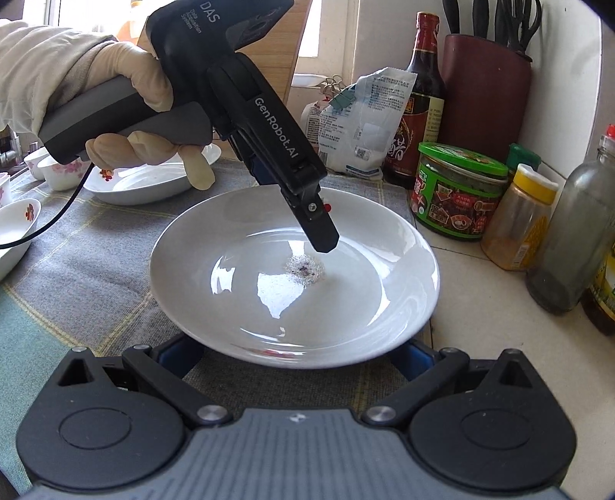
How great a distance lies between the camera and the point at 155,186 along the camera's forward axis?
248 millimetres

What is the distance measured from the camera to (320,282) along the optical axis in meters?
0.18

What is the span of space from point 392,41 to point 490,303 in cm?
40.0

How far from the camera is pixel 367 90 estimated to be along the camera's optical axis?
0.30 meters

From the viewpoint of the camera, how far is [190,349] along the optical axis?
115 millimetres

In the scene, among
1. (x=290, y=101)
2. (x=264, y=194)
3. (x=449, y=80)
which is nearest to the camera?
(x=264, y=194)

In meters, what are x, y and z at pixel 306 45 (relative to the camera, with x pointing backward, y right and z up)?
(-0.448, 0.018, 0.432)

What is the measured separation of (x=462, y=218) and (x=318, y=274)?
167 mm

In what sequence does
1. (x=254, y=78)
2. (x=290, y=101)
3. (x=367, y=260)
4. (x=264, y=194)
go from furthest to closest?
(x=290, y=101), (x=264, y=194), (x=367, y=260), (x=254, y=78)

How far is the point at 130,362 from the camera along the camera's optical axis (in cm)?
7.3

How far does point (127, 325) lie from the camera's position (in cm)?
15.6

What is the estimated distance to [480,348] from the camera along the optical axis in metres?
0.16

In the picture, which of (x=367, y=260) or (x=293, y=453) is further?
(x=367, y=260)

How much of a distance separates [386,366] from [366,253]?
0.282 ft

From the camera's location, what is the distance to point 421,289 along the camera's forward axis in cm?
14.5

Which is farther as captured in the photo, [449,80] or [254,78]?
[449,80]

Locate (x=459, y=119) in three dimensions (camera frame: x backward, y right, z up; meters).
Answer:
(-0.284, 0.204, 0.182)

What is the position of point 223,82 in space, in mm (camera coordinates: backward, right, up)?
(-117, -36, 89)

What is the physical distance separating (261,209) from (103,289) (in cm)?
13.8

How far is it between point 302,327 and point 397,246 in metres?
0.09

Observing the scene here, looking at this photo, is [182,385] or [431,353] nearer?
[182,385]

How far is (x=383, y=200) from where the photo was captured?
12.34 inches

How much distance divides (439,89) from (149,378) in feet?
1.26
